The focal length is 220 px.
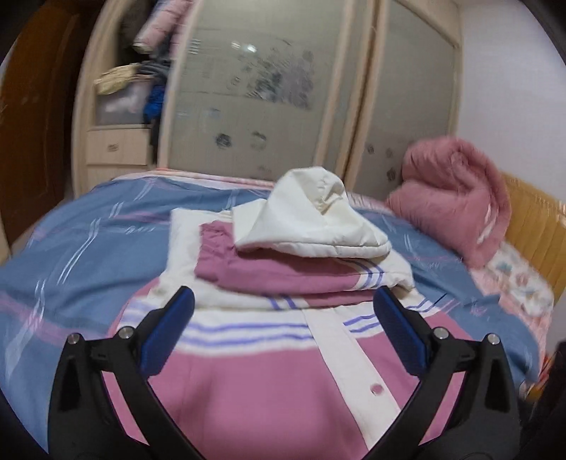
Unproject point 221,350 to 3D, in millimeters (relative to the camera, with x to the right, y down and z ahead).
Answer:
(-72, 136, 212)

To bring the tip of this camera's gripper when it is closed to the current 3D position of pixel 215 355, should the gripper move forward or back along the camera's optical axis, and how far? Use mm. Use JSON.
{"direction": "forward", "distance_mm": 73}

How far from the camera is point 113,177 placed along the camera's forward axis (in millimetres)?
938

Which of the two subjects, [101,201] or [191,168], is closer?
[101,201]

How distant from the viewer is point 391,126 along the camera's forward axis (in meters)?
1.13

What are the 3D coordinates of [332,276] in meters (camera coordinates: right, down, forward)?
(0.073, 0.073, 0.327)

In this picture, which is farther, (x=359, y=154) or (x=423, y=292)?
(x=359, y=154)

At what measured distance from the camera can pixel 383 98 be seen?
1043 millimetres

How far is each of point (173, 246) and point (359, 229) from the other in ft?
1.03

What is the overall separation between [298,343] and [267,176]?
0.97 metres

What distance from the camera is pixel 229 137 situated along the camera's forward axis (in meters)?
0.99

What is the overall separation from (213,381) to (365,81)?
1420 millimetres

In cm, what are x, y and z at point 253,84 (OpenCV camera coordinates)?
(-15.1, -69.6, 88.6)

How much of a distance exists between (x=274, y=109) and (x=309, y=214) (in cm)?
84.2

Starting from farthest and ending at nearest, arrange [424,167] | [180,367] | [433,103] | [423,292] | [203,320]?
[433,103], [424,167], [423,292], [203,320], [180,367]

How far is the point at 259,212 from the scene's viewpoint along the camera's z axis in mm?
410

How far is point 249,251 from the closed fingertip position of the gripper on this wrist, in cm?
20.9

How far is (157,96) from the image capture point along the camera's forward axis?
0.81 meters

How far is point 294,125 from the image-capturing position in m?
1.03

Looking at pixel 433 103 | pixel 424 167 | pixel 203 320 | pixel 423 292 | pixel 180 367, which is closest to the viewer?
pixel 180 367

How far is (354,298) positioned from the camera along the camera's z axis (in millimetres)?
342

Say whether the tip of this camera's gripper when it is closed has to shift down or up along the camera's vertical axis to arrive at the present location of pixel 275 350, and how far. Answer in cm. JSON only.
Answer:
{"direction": "down", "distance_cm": 10.9}

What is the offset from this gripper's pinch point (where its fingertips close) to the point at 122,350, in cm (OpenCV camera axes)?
(-5.8, 0.9, -7.7)

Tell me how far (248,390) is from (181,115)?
109.6cm

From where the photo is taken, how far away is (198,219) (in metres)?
0.39

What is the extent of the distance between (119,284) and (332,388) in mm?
318
